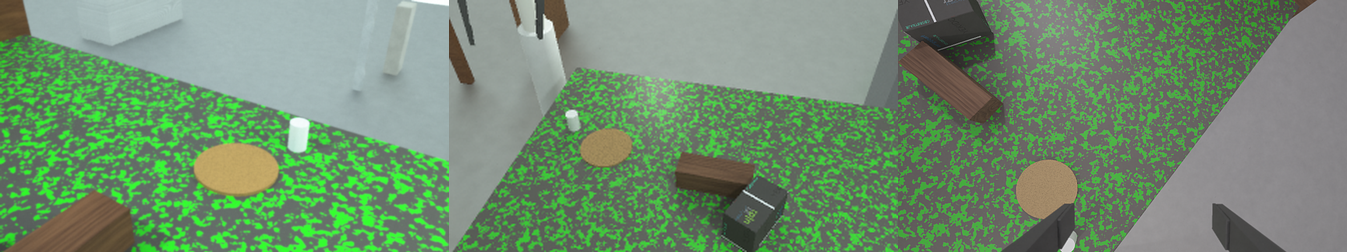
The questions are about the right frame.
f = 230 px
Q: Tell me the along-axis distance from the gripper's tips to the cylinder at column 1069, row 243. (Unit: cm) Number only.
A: 21.1
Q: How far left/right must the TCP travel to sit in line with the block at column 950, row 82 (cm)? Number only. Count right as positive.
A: -28.9
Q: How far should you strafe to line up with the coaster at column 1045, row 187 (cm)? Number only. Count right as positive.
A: -16.6
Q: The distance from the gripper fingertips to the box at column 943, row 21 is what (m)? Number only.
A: 0.406
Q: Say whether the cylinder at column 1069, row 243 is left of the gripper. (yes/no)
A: yes
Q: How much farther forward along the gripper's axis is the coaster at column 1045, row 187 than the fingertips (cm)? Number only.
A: 24.8
